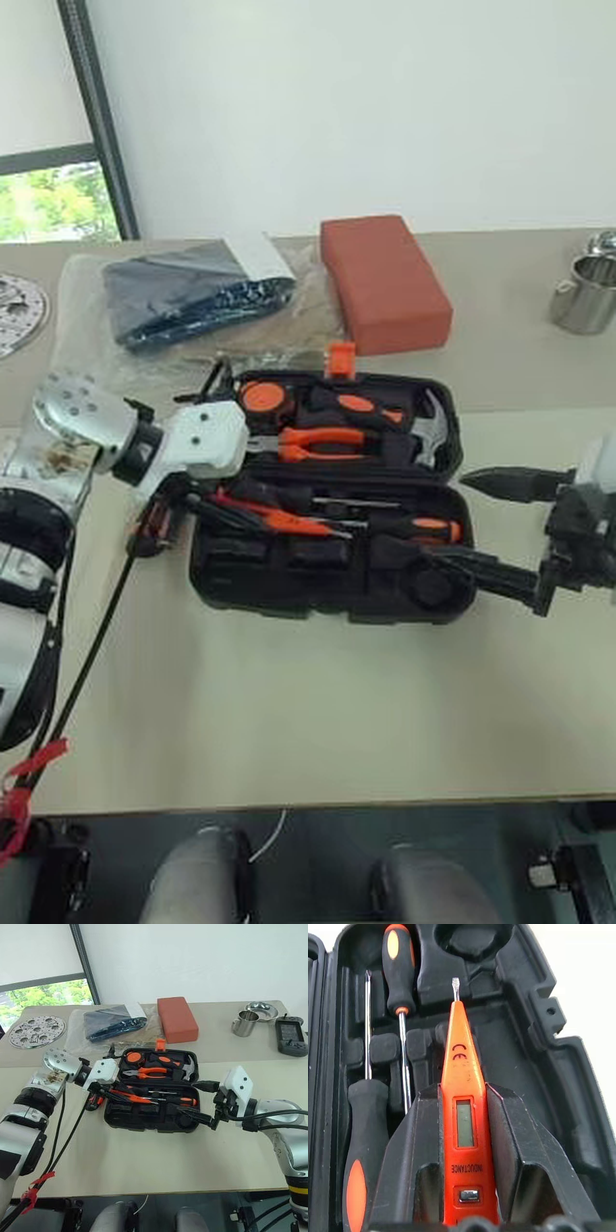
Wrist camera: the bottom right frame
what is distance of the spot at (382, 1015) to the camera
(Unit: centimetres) about 16.7 cm
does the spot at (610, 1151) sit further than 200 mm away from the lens no
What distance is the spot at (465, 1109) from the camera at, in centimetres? about 8.3 cm
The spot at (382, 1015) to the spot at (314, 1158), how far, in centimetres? about 9.7 cm
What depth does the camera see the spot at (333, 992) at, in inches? about 6.4 in
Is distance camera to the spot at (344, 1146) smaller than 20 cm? yes
